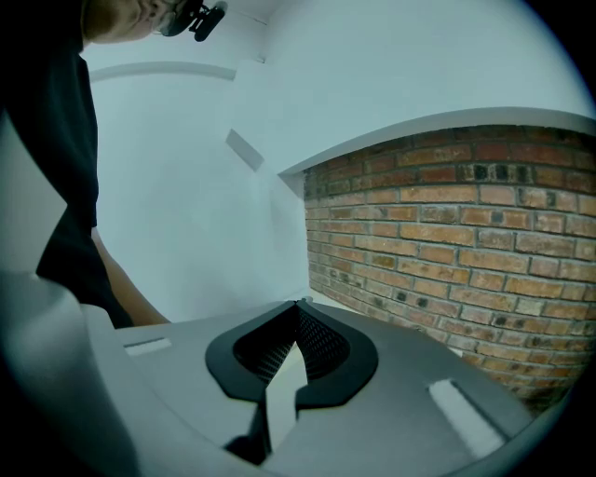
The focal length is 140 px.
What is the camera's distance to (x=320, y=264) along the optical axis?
73.6 cm

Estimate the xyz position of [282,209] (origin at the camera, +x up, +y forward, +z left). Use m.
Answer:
(0.128, 0.713, 0.086)

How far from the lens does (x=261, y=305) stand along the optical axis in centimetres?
82.6

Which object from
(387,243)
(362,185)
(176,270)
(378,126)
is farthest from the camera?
(176,270)

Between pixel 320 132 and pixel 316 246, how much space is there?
0.526m

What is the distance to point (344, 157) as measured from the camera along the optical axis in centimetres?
53.2

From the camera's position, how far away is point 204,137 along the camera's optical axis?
56.1 cm

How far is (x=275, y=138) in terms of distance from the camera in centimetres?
61.8

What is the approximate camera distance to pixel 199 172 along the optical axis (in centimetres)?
58.0

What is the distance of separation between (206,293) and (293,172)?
0.782 meters

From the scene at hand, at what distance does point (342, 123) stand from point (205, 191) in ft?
2.162

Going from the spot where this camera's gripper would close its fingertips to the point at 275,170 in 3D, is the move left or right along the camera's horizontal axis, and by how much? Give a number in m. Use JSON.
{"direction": "left", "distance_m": 0.114}

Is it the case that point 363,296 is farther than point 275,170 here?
No

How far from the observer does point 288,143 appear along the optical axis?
0.552 m

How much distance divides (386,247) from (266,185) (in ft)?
1.914

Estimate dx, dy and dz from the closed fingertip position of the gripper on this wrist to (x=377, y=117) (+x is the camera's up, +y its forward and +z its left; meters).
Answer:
(0.345, 0.161, -0.204)

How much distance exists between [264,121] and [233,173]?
1.044ft

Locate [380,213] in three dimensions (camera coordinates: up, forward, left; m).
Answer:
(0.072, 0.461, -0.290)

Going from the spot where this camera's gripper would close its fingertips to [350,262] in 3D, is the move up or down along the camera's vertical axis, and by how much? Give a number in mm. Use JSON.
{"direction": "down", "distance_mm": 70}

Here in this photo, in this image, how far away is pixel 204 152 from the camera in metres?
0.575

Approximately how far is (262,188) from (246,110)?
40.9cm

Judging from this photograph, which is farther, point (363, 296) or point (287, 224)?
point (287, 224)

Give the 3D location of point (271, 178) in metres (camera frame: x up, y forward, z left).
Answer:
(0.275, 0.663, 0.138)

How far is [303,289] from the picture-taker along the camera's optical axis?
0.828 m

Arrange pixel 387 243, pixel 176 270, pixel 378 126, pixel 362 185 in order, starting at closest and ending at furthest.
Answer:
pixel 378 126
pixel 387 243
pixel 362 185
pixel 176 270

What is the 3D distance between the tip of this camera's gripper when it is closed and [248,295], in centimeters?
80.2
